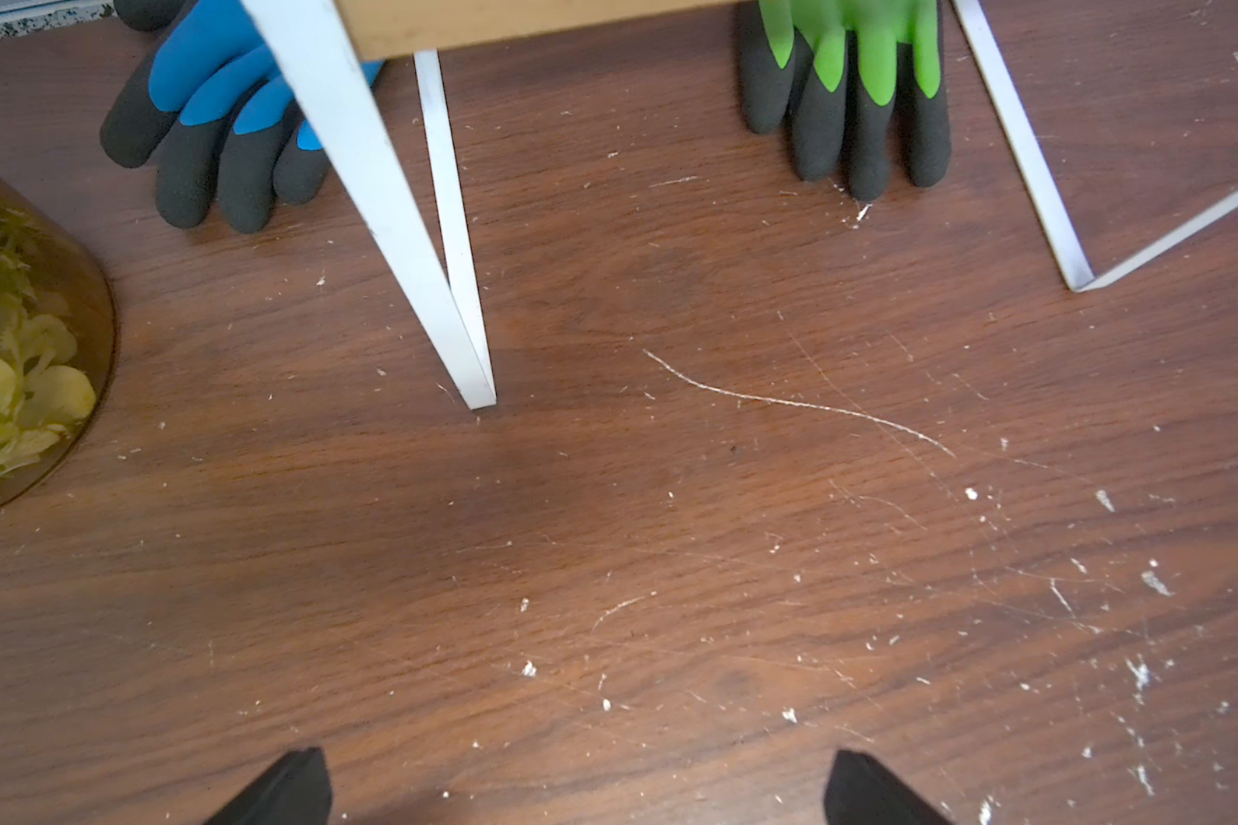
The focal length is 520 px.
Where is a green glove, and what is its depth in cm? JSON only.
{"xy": [873, 19], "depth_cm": 24.3}
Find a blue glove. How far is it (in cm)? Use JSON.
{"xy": [204, 100], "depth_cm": 23.3}
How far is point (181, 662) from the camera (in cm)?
21.0
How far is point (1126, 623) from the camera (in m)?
0.217
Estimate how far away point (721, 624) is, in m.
0.215
